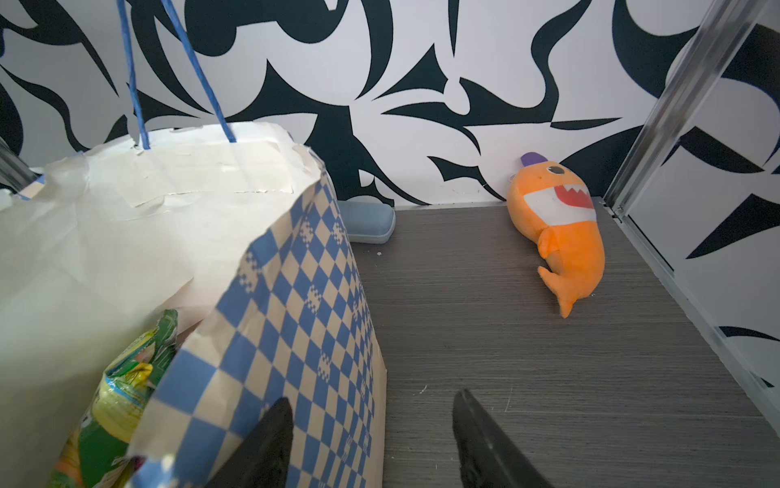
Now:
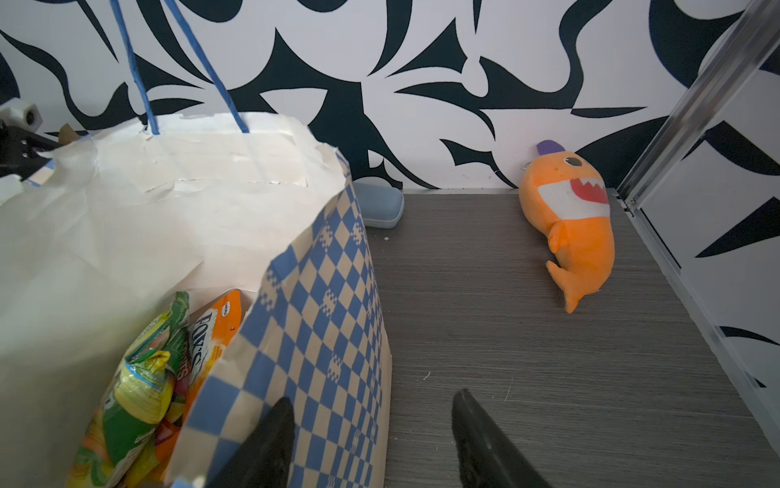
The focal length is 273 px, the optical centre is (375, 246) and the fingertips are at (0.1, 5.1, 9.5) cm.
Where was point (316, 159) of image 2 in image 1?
[298, 163]
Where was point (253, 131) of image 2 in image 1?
[240, 141]
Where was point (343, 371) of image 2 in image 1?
[332, 371]
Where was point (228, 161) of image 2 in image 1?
[217, 172]
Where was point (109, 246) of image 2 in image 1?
[97, 261]
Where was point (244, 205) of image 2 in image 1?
[232, 216]
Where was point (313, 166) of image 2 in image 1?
[297, 171]
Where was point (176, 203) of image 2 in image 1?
[167, 218]
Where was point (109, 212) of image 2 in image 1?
[97, 227]
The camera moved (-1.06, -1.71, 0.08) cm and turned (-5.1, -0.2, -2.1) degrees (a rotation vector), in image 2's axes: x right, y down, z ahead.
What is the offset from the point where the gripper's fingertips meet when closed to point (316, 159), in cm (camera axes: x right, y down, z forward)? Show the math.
In image 1: (298, 163)
Lens distortion: small
Without the rotation = (298, 163) rotated by (5.1, 0.2, 2.1) degrees = (300, 133)
Disparity in y = 133 - 159 = -26 px
Pixels from centre = 133 - 246 = -113 px
Depth = (focal length * move down - pixels from centre * move ahead) / disparity = (273 * (-1.71) - (-113) * 0.08) / (-26) = (-466.83 - (-9.04)) / (-26) = -457.79 / (-26) = 17.6 cm
Right of the camera ≈ -3.8 cm
Down from the camera ≈ -5.2 cm
Offset = (right, down, depth) - fingertips = (-3.8, -5.2, 17.6) - (0.1, 5.1, 9.5) = (-3.9, -10.3, 8.1) cm
Between the fingers? no
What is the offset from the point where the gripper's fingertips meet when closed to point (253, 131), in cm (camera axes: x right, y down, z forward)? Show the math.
In image 1: (240, 141)
Lens distortion: small
Without the rotation = (240, 141) rotated by (5.1, 0.2, 2.1) degrees = (240, 107)
Disparity in y = 107 - 131 = -24 px
Pixels from centre = 107 - 246 = -139 px
Depth = (focal length * move down - pixels from centre * move ahead) / disparity = (273 * (-1.71) - (-139) * 0.08) / (-24) = (-466.83 - (-11.12)) / (-24) = -455.71 / (-24) = 19.0 cm
Right of the camera ≈ -8.5 cm
Down from the camera ≈ -7.4 cm
Offset = (right, down, depth) - fingertips = (-8.5, -7.4, 19.0) - (0.1, 5.1, 9.5) = (-8.6, -12.5, 9.5) cm
Between the fingers? no
